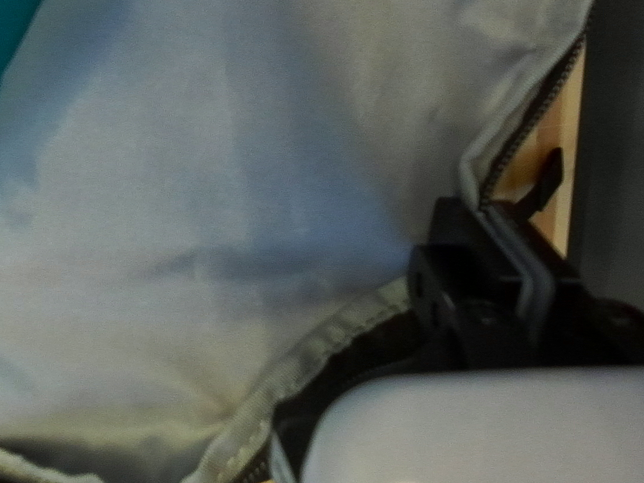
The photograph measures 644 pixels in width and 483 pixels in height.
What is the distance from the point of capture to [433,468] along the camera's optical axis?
0.236 ft

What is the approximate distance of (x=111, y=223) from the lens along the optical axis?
0.144m

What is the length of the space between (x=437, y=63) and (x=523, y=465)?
3.96 inches

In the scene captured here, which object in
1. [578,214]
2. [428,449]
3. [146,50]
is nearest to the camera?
[428,449]

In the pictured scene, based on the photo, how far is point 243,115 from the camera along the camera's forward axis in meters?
0.143

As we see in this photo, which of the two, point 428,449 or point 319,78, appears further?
point 319,78

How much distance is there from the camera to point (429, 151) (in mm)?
154

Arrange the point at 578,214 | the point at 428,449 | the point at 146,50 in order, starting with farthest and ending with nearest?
the point at 578,214, the point at 146,50, the point at 428,449

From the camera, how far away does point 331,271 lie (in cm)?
15.6

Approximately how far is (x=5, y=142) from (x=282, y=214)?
71 mm

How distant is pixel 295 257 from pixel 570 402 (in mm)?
83

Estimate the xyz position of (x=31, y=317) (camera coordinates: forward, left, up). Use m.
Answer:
(0.147, 0.073, -0.019)

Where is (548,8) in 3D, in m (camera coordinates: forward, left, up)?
(0.147, -0.051, 0.053)

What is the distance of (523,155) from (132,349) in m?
0.377

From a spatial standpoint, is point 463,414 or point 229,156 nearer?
point 463,414

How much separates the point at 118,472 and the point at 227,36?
0.113 m

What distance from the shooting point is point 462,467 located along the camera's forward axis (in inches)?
2.84

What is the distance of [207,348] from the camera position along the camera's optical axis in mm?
156

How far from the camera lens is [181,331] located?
155 millimetres

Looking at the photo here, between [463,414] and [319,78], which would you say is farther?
[319,78]

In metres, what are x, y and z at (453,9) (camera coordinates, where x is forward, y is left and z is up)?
(0.145, -0.029, 0.053)

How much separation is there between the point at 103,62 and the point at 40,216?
0.040 m

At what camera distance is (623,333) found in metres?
0.119
